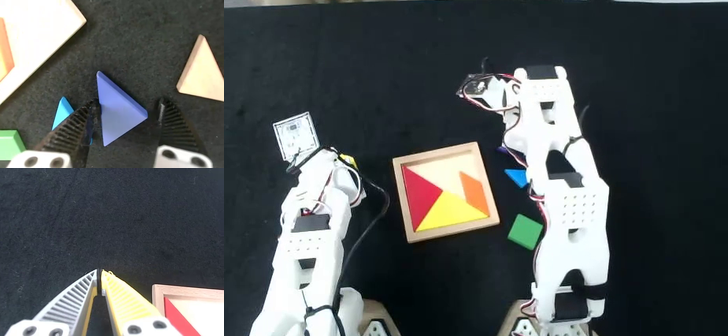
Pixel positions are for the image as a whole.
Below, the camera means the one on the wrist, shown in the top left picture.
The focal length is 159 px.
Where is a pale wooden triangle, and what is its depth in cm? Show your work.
Pixel: (201, 70)
Edge pixels: (199, 96), (209, 46)
Size in pixels = sqrt((209 - 199)**2 + (96 - 46)**2) = 51 px
Real size ~ 3.3 cm
Distance = focal length * real size / size in pixels = 159 * 3.3 / 51 = 10.3 cm
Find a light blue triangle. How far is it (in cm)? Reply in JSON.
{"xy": [63, 110], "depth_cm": 12.1}
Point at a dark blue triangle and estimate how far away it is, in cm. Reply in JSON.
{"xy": [117, 110], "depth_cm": 11.7}
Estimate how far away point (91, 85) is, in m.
0.118
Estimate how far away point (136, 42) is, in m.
0.100
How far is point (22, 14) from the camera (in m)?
0.093
